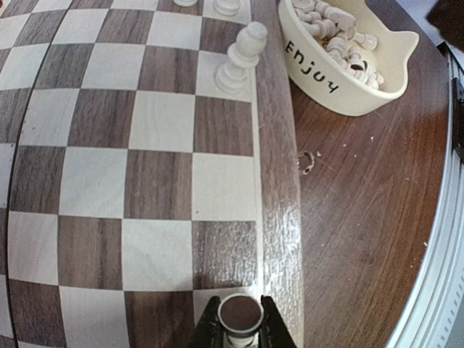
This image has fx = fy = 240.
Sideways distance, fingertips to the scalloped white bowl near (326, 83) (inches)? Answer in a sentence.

The left/right displacement of the scalloped white bowl near (326, 83) relative to the tool tip is 2.3 inches to the right.

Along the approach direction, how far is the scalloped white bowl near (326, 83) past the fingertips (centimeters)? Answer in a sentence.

Counting only the direction the gripper points, the scalloped white bowl near (326, 83) is ahead of the jaw tips by 10.2 centimeters.

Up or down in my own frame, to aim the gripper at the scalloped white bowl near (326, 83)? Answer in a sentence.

In gripper coordinates, the vertical direction toward the scalloped white bowl near (326, 83) is up.

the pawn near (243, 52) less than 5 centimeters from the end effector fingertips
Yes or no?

No

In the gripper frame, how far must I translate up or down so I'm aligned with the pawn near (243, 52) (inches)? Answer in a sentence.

For the arm to point straight at the pawn near (243, 52), its up/down shift in the gripper's own frame is 3.8 inches up.

